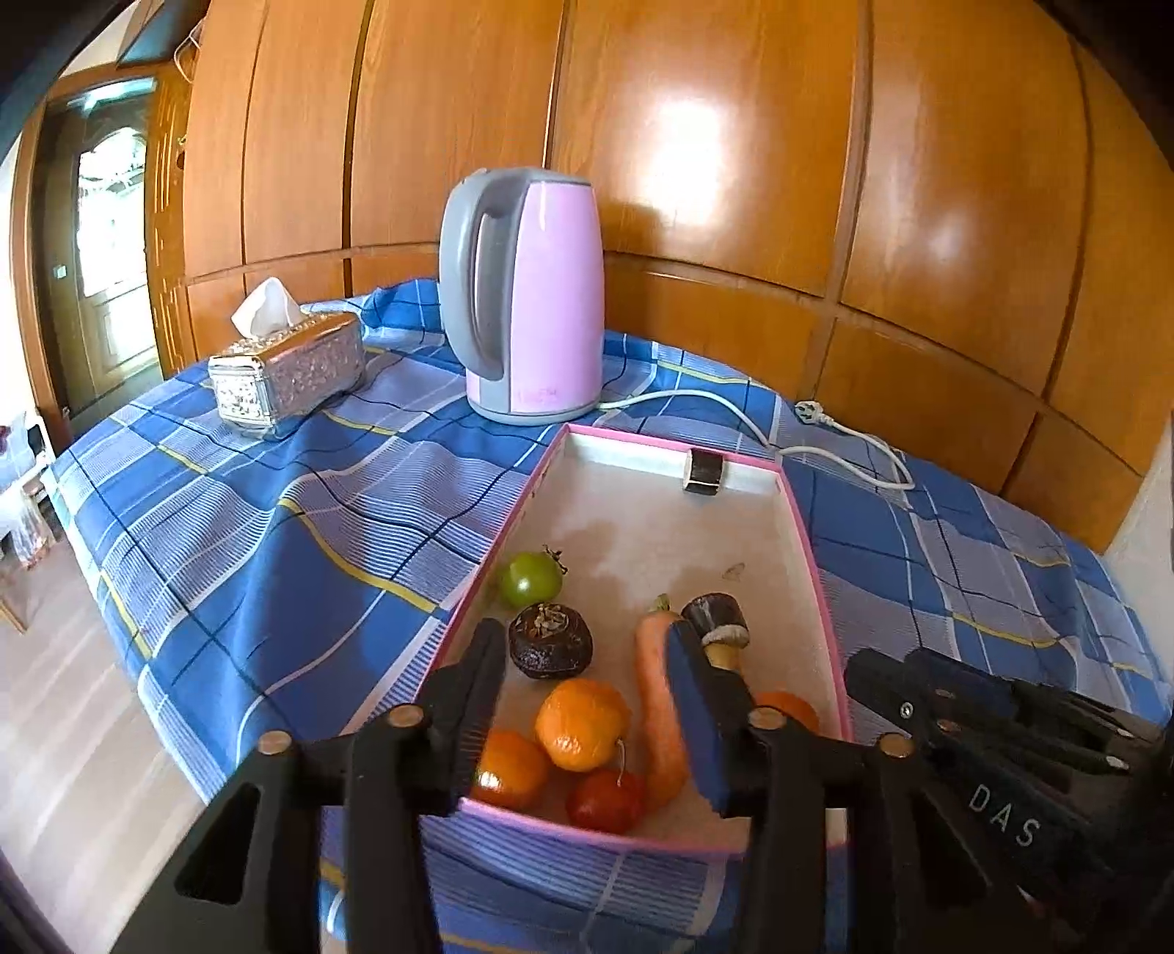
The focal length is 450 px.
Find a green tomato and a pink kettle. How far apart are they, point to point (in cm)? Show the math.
Green tomato: at (530, 577), depth: about 22.6 cm
Pink kettle: at (524, 293), depth: about 34.9 cm
Difference across the image: about 21.9 cm
Depth difference = 34.9 - 22.6 = 12.3 cm
Total distance = sqrt(difference across the image^2 + depth difference^2) = sqrt(21.9^2 + 12.3^2) = 25.1 cm
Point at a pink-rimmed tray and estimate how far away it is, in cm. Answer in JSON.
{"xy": [799, 529], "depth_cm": 27.9}
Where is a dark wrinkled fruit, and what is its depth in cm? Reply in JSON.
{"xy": [551, 640], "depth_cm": 20.0}
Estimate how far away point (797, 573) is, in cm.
26.5
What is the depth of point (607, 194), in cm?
46.7
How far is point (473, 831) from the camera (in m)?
0.141
